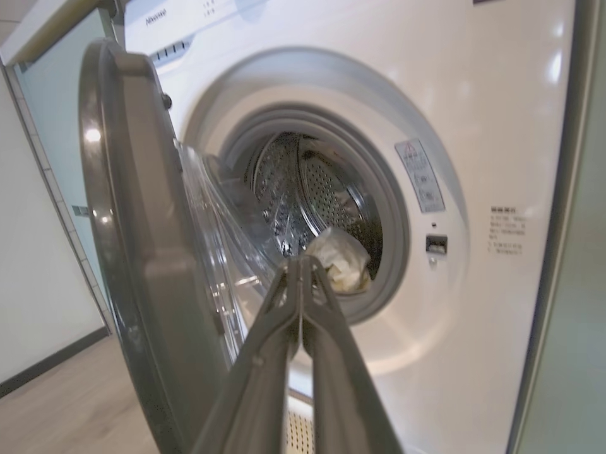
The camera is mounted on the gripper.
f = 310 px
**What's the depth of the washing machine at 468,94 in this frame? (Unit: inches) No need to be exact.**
10 inches

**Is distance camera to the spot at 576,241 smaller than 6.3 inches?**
No

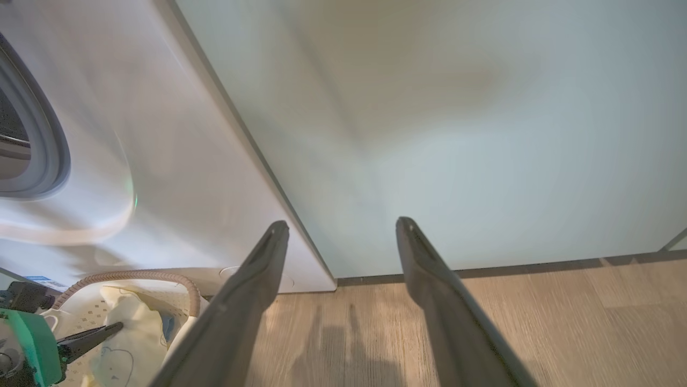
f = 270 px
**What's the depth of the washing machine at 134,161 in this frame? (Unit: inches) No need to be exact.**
8 inches

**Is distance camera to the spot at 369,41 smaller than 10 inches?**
Yes

